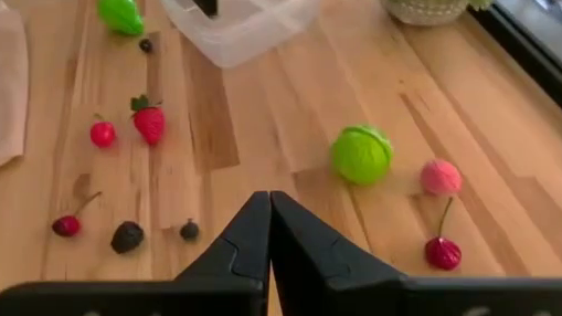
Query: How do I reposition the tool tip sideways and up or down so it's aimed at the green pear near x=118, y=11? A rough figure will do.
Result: Go 16 cm to the left and 6 cm up.
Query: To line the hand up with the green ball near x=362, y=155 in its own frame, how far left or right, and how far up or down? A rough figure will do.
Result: Aligning the claw with the green ball near x=362, y=155 in the tool frame takes 9 cm to the right and 6 cm down.
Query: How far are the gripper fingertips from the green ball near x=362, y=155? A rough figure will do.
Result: About 21 cm from the green ball near x=362, y=155.
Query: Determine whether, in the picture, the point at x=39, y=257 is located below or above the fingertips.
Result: In the picture, the point at x=39, y=257 is below the fingertips.
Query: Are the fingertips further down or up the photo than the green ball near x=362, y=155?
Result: In the photo, the fingertips appear further down.
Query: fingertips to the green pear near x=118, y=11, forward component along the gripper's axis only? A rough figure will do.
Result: Roughly 38 cm ahead of the tips.
